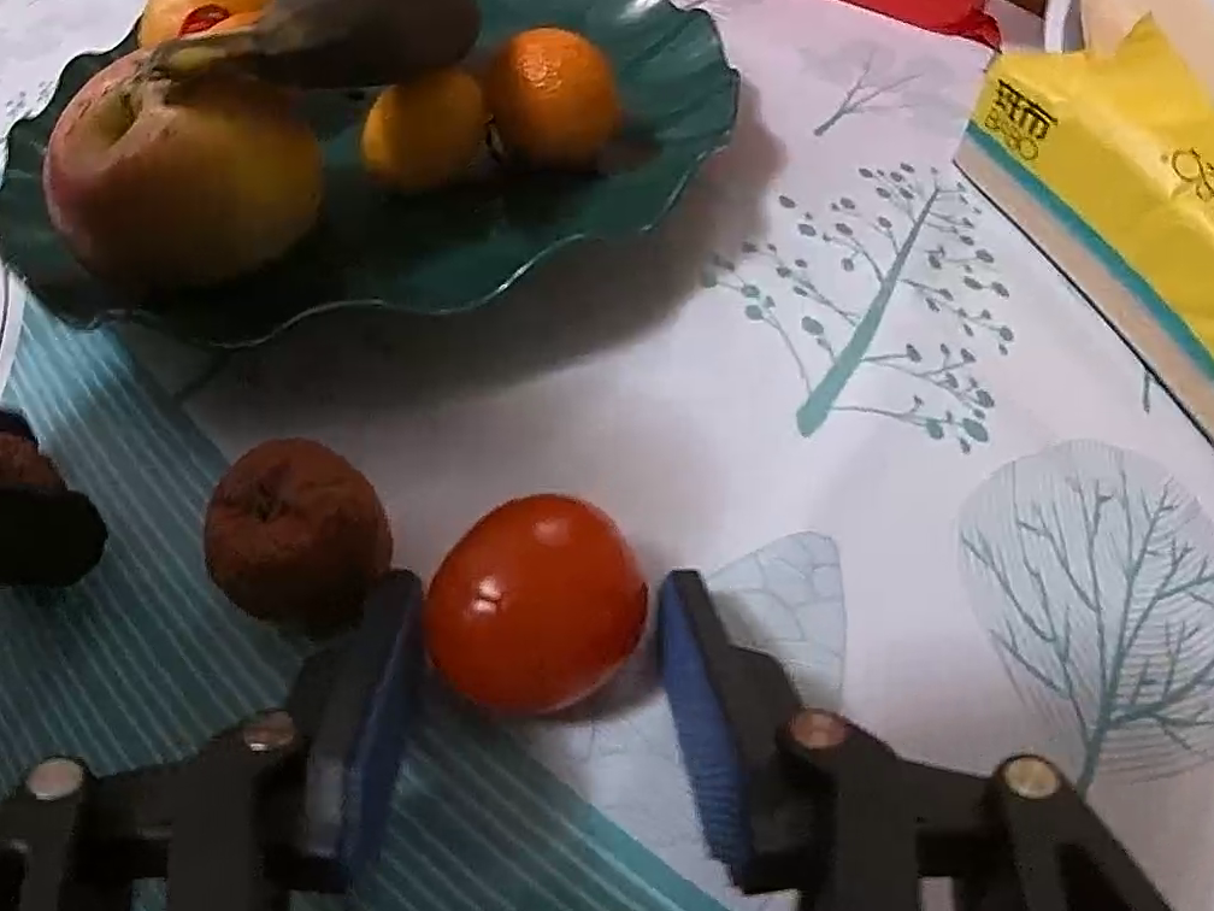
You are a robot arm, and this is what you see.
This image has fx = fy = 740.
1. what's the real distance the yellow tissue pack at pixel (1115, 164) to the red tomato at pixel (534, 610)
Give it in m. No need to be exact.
Best guess: 0.20 metres.
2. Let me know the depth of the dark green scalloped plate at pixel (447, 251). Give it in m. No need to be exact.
The depth is 0.18 metres.
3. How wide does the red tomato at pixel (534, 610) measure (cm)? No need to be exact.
I'd estimate 3 centimetres.
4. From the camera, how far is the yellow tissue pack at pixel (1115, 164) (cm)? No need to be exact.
Estimated at 15 centimetres.
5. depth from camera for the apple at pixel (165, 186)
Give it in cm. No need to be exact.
Close to 13 centimetres.
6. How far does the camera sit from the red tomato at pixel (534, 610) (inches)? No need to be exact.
Close to 4 inches.
